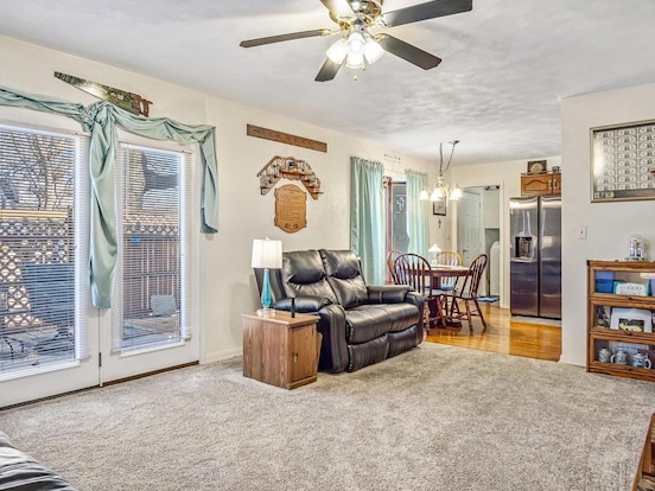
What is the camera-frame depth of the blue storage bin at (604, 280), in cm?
396.8
